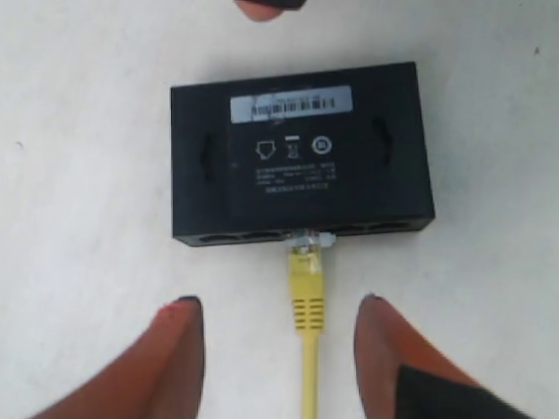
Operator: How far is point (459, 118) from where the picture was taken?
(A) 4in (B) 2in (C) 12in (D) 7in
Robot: (D) 7in
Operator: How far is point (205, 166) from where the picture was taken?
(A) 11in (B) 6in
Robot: (B) 6in
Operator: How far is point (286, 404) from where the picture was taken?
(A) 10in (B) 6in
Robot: (B) 6in
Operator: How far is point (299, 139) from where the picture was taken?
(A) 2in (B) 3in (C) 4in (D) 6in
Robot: (D) 6in
